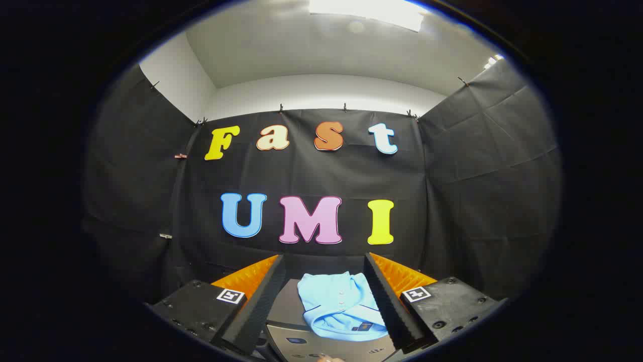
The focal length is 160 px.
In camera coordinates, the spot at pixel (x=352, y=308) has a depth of 0.272m.
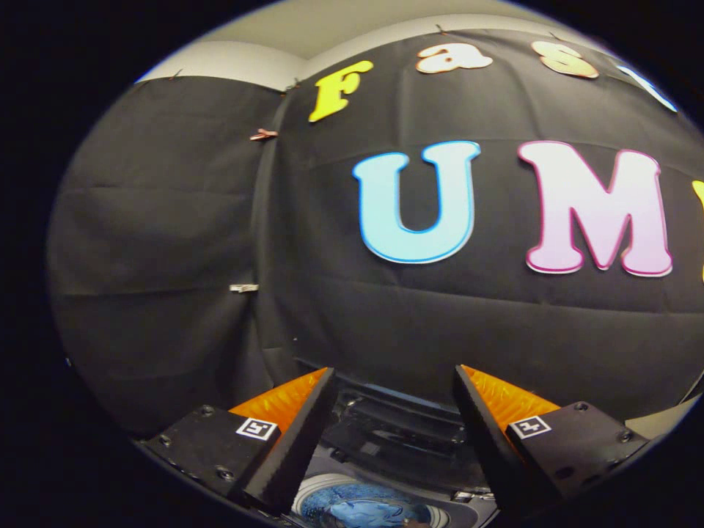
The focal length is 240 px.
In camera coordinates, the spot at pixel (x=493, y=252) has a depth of 0.412m.
